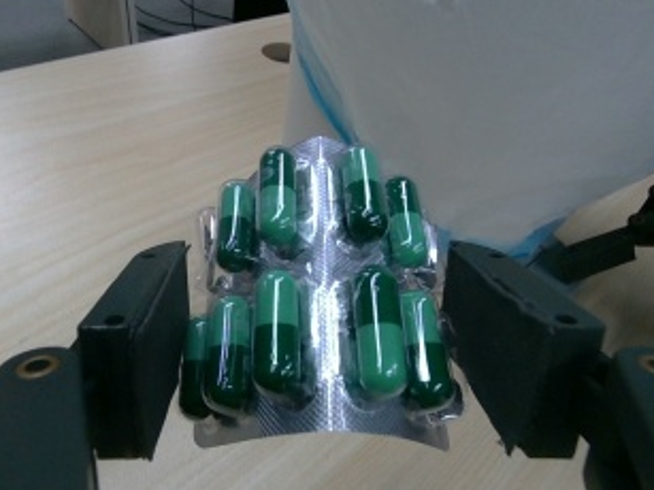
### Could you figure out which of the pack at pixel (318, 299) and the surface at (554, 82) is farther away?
The surface at (554, 82).

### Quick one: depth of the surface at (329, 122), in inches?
9.9 in.

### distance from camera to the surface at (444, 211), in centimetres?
23.0 cm.

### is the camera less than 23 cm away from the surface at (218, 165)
No.

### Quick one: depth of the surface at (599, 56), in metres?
0.160 m.

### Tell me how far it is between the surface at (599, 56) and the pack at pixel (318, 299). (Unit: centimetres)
13.6 cm.

